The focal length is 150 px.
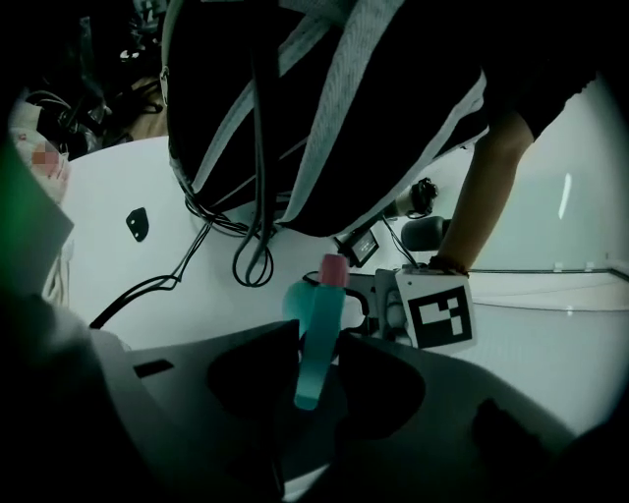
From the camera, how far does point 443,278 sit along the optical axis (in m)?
0.094

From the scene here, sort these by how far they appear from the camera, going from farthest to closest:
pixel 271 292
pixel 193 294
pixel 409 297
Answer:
pixel 271 292
pixel 193 294
pixel 409 297

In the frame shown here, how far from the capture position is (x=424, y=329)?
10.1cm

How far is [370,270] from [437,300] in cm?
42.2

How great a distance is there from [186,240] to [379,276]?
0.338 m

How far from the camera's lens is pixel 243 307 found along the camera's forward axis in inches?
11.11

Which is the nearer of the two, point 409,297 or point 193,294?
point 409,297

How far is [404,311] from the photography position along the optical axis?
121 millimetres

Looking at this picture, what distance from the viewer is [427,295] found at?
100mm

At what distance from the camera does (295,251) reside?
0.371 meters

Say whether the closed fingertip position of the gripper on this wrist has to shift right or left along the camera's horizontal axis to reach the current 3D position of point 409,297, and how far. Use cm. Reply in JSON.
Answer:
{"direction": "right", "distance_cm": 8.3}

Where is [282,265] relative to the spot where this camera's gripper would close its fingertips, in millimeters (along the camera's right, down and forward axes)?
(-74, -18, 240)

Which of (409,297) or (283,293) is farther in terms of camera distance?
(283,293)

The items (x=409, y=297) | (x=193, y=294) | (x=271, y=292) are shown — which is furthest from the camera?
(x=271, y=292)

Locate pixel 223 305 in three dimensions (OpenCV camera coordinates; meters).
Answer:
(-0.188, 0.109, 0.262)

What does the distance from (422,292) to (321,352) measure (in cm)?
8.9

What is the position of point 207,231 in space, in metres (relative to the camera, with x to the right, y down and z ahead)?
(-0.222, -0.040, 0.262)

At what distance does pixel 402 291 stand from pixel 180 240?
36.2cm

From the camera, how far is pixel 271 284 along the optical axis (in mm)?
325

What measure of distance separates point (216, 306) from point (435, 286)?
1.126ft

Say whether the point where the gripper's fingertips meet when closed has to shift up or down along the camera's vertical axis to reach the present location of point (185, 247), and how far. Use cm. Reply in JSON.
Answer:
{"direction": "up", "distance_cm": 6.1}

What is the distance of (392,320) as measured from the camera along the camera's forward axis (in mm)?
127

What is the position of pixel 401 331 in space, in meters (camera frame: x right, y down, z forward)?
(0.080, 0.076, 0.119)

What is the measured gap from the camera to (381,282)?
0.145 m

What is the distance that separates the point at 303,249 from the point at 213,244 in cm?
21.0

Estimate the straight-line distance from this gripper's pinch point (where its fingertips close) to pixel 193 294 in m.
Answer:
0.268

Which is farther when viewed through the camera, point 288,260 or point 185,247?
point 288,260
